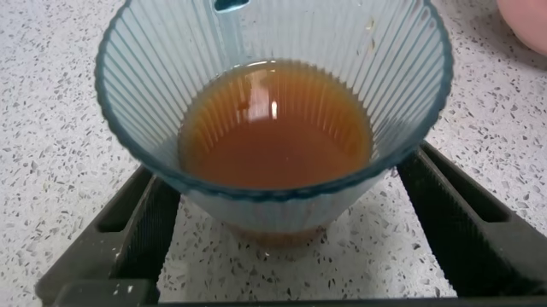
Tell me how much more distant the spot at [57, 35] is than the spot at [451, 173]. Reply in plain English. The extra depth of the spot at [57, 35] over the spot at [451, 173] is 14.4 cm.
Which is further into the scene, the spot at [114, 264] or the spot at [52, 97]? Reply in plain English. Seen from the camera, of the spot at [114, 264] and the spot at [52, 97] the further one is the spot at [52, 97].
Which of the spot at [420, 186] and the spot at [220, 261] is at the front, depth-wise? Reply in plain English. In the depth comparison of the spot at [420, 186] and the spot at [220, 261], the closer one is the spot at [420, 186].
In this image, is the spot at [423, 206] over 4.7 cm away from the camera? yes
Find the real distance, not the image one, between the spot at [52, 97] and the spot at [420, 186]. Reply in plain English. The spot at [52, 97] and the spot at [420, 186] sit about 24.5 cm from each other.
